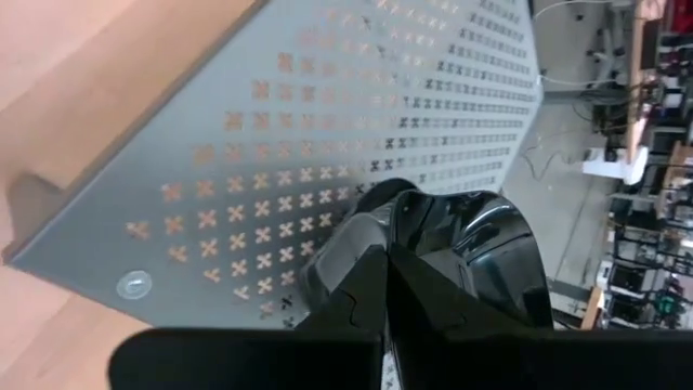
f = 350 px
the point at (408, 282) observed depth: 7.7 centimetres.
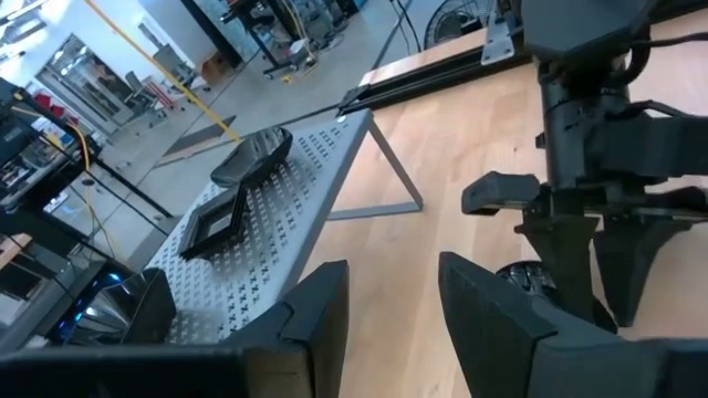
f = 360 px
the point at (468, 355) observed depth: 8.3 centimetres.
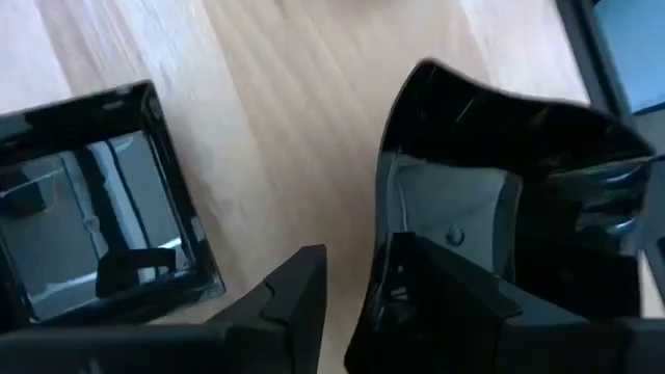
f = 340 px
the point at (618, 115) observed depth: 14.3 centimetres.
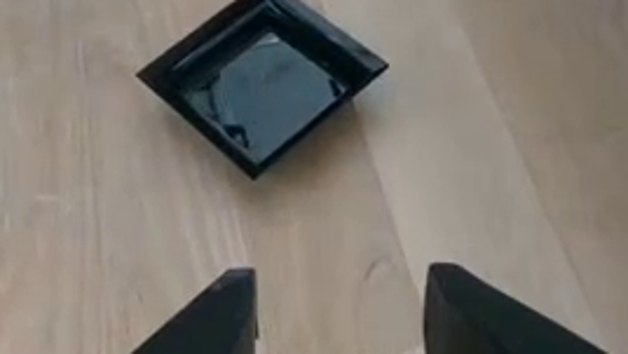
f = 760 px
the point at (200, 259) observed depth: 24.1 centimetres.
